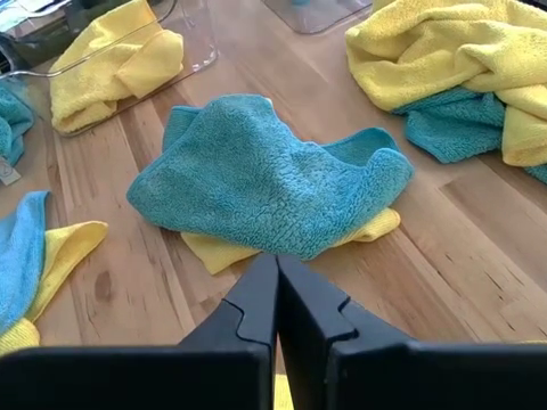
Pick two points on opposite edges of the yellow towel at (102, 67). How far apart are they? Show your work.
Actual span ~ 17.2 cm
Edge pixels: (52, 97), (167, 30)
Span in pixels = sqrt((167 - 52)**2 + (97 - 30)**2) = 133 px
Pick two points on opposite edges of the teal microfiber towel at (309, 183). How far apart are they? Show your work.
Actual span ~ 19.9 cm
Edge pixels: (163, 150), (389, 202)
Span in pixels = sqrt((389 - 163)**2 + (202 - 150)**2) = 232 px
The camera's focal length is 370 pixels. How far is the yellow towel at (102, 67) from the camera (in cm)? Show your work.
Depth = focal length * actual span / span in pixels = 370 * 17.2 / 133 = 47.8 cm
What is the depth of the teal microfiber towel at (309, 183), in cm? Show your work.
Depth = focal length * actual span / span in pixels = 370 * 19.9 / 232 = 31.7 cm
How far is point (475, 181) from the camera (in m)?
0.29
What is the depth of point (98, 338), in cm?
30.3
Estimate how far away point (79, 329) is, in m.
0.31
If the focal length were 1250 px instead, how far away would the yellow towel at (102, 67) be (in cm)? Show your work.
Depth = focal length * actual span / span in pixels = 1250 * 17.2 / 133 = 161.7 cm
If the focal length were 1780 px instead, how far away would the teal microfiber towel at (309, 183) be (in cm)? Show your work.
Depth = focal length * actual span / span in pixels = 1780 * 19.9 / 232 = 152.7 cm
